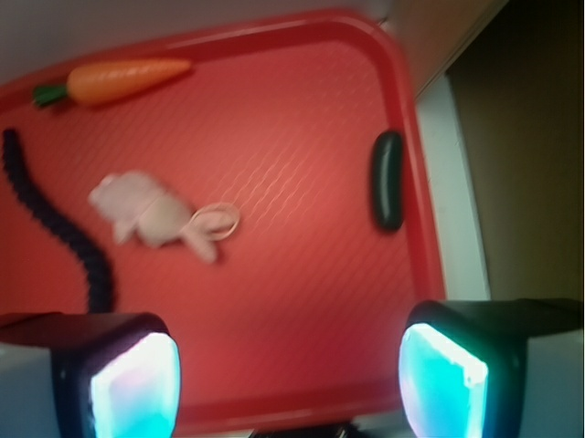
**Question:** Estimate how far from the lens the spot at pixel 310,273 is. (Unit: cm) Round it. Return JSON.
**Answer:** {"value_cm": 24}

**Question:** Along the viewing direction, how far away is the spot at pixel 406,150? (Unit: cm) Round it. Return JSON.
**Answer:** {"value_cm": 22}

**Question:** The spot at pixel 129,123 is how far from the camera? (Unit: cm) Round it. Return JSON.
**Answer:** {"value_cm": 24}

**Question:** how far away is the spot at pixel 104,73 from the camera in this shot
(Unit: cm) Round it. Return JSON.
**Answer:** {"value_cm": 23}

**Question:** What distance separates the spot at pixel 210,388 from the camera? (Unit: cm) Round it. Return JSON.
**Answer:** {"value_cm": 23}

